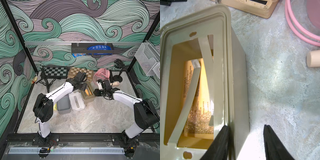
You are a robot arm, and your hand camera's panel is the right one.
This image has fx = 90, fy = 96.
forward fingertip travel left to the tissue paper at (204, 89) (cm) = 4.3
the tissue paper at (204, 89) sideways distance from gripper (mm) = left by 58
